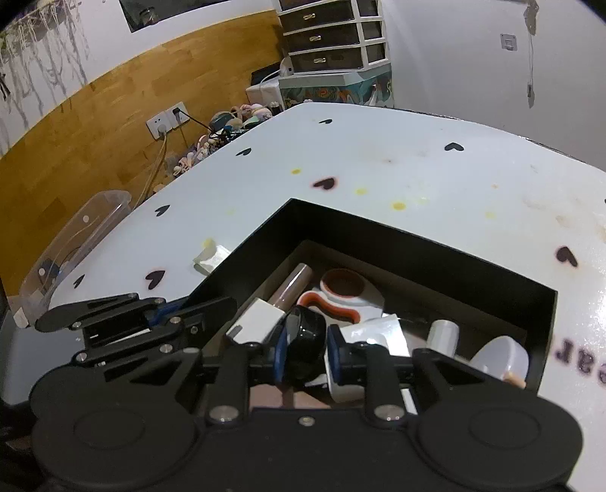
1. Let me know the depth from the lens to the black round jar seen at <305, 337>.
0.155 meters.
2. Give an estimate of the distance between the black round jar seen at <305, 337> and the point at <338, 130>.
0.402 meters.
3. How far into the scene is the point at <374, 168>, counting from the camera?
0.342 meters.
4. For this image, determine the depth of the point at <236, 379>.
0.071 meters.
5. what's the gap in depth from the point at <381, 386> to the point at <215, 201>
0.313 meters.
